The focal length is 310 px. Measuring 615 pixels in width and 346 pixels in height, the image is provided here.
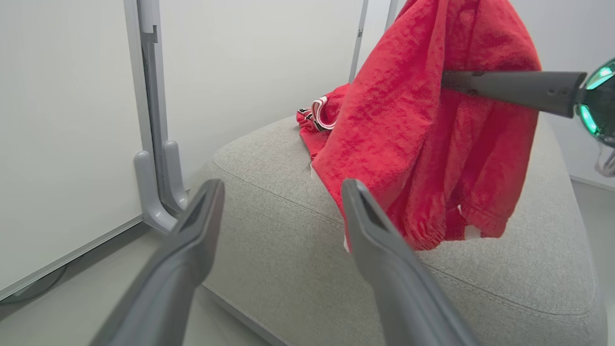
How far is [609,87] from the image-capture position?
0.509 ft

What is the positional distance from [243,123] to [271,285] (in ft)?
2.101

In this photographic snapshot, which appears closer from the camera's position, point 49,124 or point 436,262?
point 436,262

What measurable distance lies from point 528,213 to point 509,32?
290 millimetres

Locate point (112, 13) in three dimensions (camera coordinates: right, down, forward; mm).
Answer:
(-354, -291, 531)

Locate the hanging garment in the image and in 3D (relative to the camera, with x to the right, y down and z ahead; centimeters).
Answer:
(432, 113), at (8.2, -3.9, 20.5)

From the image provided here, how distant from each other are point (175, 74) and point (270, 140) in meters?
0.341

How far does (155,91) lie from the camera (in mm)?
666

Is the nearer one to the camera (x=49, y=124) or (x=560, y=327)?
(x=560, y=327)

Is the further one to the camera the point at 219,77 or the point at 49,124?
the point at 219,77

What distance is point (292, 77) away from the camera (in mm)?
1119

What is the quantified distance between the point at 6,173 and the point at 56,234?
159 millimetres

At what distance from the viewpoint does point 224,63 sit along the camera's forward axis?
2.667 ft

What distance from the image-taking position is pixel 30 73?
454 millimetres

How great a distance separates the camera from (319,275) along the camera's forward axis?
382 mm

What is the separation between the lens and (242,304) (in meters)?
0.492

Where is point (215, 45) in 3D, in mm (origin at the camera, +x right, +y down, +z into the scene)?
(-230, -322, 762)

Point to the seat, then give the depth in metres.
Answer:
(521,278), 0.315 metres

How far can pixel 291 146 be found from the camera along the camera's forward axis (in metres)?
0.504
